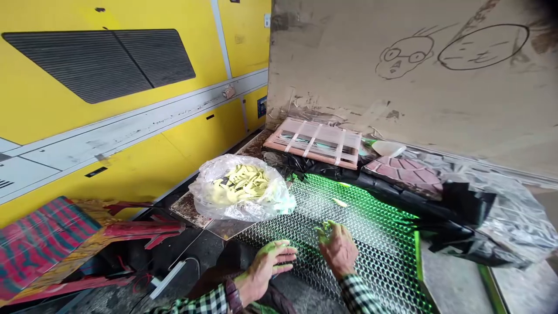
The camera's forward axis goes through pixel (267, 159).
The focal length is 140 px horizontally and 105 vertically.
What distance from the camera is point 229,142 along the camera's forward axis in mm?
1500

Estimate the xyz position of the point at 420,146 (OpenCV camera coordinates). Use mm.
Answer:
(531, -62, 475)

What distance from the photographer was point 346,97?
452 mm

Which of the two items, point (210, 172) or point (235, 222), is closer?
point (235, 222)

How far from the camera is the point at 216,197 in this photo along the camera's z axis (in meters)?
0.45

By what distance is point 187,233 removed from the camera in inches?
45.76

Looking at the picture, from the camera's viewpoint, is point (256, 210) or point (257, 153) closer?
point (256, 210)

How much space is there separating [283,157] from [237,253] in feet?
2.59

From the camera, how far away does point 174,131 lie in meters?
0.92

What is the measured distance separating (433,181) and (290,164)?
39.3cm

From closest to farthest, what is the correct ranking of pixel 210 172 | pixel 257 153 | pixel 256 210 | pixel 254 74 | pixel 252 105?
pixel 256 210, pixel 210 172, pixel 257 153, pixel 254 74, pixel 252 105

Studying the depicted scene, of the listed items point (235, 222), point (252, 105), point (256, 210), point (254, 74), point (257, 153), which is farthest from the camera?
point (252, 105)

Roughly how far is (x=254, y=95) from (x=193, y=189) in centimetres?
136.6

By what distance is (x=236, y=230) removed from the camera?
1.368ft

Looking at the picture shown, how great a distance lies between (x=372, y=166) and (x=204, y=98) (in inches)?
43.54

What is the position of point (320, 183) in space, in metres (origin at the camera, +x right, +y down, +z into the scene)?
(0.224, 0.130, 0.576)

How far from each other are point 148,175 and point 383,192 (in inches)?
50.60

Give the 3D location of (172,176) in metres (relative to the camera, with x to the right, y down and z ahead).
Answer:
(-0.754, 0.173, 1.088)

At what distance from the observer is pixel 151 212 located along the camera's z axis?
3.725 feet

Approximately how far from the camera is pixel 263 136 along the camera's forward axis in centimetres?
72.5

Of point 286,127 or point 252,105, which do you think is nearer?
point 286,127

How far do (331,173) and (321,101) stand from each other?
0.34 meters

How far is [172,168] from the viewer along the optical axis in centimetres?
105.9
